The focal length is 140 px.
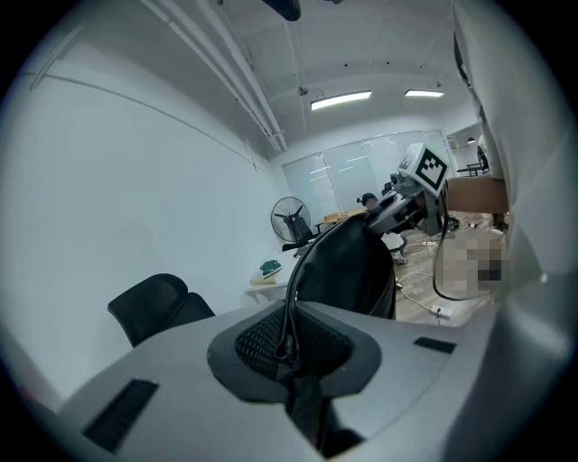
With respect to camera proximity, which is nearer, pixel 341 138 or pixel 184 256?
pixel 184 256

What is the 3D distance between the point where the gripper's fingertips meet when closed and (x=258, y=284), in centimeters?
95.3

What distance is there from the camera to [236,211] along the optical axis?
129.3 cm

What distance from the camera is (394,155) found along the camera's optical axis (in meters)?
2.88

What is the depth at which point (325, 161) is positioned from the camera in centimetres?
325.9

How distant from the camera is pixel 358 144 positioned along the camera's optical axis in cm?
302.3

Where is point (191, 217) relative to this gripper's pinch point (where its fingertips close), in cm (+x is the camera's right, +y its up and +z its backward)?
(-62.6, 13.9, -63.3)

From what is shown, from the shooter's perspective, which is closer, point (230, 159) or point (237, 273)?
point (237, 273)

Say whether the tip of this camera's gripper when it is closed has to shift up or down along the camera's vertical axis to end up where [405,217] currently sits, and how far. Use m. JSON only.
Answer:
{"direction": "up", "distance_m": 0.078}

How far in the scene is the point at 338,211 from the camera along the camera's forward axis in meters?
3.41

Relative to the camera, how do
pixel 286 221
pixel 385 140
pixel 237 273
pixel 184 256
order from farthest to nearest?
pixel 385 140 > pixel 286 221 > pixel 237 273 > pixel 184 256

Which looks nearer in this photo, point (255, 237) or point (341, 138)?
point (255, 237)

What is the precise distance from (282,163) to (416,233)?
3.66 metres

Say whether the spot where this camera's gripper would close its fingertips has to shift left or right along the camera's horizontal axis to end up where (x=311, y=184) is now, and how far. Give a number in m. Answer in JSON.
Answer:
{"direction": "right", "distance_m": 0.551}

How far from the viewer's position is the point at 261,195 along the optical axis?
84.62 inches

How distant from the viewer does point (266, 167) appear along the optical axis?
313.3 centimetres

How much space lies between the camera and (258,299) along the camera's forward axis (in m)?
1.04

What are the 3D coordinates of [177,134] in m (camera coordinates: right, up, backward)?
(-0.838, 0.716, -0.715)

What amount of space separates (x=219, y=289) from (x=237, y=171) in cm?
137.6

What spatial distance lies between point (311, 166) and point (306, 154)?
349 mm

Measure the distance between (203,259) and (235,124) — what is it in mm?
2383

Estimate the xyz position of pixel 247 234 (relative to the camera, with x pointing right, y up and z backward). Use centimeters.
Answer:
(-43.9, -3.7, -136.2)

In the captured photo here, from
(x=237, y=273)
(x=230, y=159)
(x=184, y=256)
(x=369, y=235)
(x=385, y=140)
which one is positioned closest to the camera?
(x=369, y=235)

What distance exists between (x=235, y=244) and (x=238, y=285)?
348 millimetres

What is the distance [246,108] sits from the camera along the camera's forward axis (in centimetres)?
150.4

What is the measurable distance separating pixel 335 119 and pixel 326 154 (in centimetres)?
109.7

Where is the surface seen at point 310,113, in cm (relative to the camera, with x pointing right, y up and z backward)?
(56.6, 325.6, -305.6)
